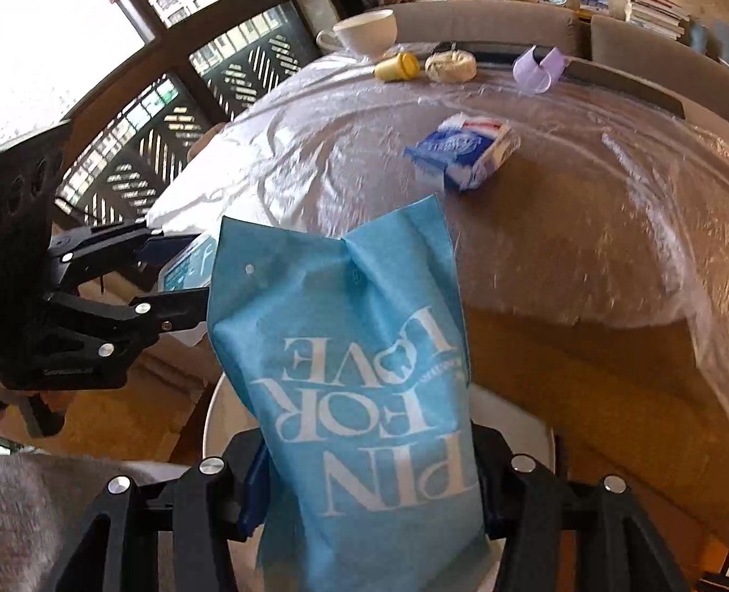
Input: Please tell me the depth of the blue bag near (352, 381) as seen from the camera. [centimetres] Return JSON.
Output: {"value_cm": 8.9}
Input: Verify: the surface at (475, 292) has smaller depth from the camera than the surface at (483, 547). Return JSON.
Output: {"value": false}
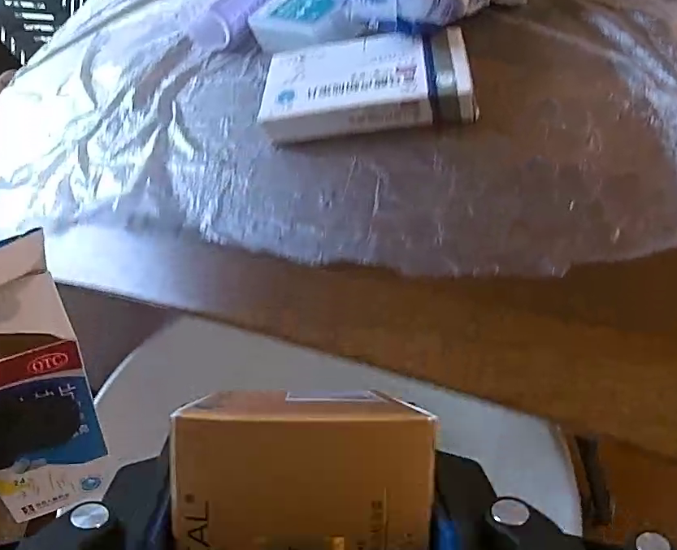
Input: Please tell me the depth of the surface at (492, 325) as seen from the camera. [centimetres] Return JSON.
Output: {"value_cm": 15.7}
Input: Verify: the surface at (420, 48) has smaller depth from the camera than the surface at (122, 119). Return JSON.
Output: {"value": true}
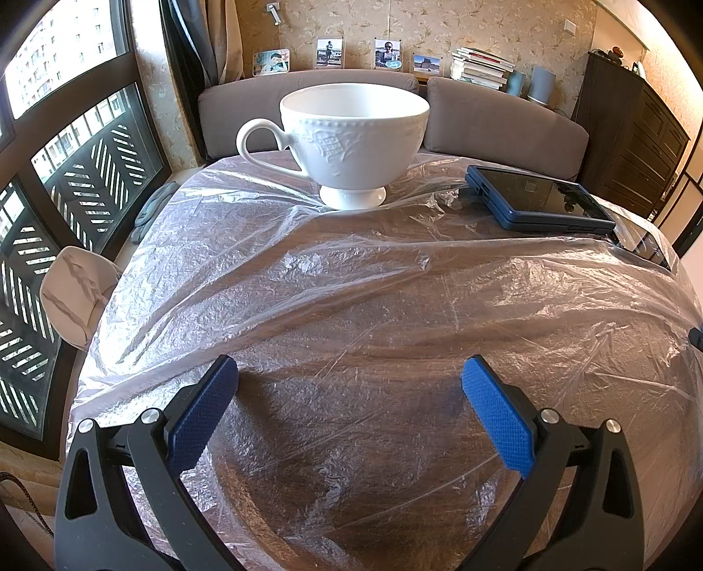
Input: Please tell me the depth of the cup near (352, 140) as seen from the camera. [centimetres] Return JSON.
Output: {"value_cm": 11.0}
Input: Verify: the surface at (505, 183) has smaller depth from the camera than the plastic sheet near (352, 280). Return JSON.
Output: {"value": false}
